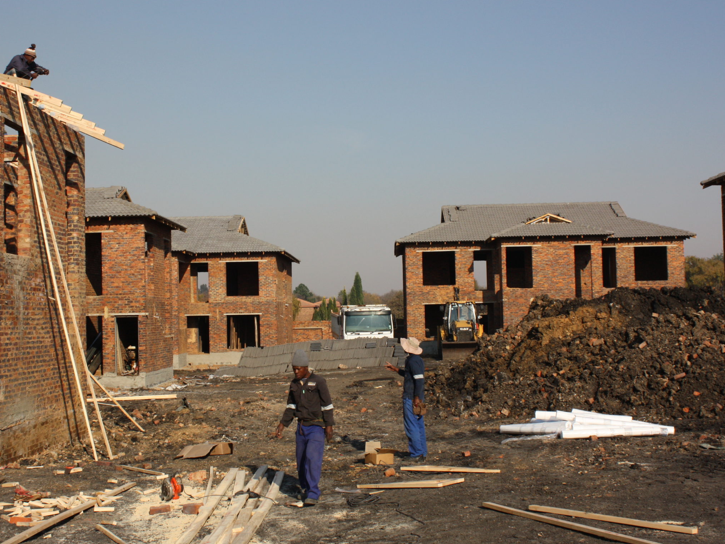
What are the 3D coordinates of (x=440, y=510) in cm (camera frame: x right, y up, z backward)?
(86, -264, -697)

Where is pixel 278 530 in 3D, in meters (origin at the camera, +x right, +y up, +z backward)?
(-0.88, -2.68, -6.45)

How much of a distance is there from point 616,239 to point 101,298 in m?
24.2

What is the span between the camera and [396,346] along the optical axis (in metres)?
27.4

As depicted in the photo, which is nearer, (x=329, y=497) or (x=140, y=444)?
(x=329, y=497)

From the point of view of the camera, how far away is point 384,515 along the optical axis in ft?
22.4

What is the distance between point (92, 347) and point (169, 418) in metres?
9.15

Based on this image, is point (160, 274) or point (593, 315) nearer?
point (593, 315)

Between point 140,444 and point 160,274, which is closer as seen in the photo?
point 140,444

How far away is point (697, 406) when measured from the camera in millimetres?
12146

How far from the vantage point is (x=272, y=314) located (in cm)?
3064

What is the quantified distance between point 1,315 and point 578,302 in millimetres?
14747

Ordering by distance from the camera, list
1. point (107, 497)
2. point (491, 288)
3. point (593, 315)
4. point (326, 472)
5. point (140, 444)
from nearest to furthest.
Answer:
1. point (107, 497)
2. point (326, 472)
3. point (140, 444)
4. point (593, 315)
5. point (491, 288)

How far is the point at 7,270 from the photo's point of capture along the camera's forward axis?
883 cm

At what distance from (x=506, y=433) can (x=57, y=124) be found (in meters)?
9.74

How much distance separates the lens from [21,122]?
9.38 metres

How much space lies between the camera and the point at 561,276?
28.6 m

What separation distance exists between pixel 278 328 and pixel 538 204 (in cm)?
1689

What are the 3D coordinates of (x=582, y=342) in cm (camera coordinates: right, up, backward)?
(523, -168, -1508)

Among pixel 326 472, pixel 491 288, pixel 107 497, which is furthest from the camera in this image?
pixel 491 288

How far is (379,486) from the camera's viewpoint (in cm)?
788

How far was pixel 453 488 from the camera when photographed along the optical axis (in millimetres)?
7869

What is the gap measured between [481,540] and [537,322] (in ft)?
38.6
